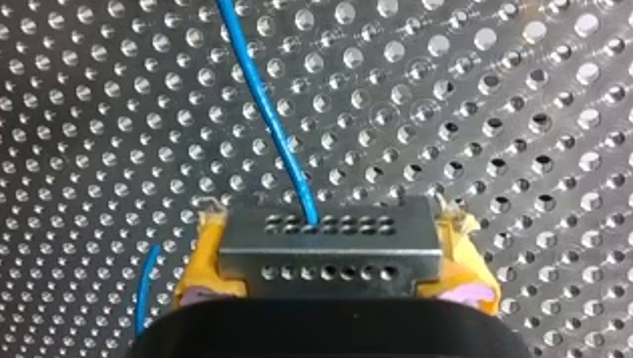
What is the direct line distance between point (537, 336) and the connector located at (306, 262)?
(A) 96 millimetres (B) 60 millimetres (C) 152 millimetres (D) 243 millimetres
D
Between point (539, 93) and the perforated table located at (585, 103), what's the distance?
20 millimetres.
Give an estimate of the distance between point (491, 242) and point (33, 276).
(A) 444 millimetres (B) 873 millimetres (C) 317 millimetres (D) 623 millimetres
C
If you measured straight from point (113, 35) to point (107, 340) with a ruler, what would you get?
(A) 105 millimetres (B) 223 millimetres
B
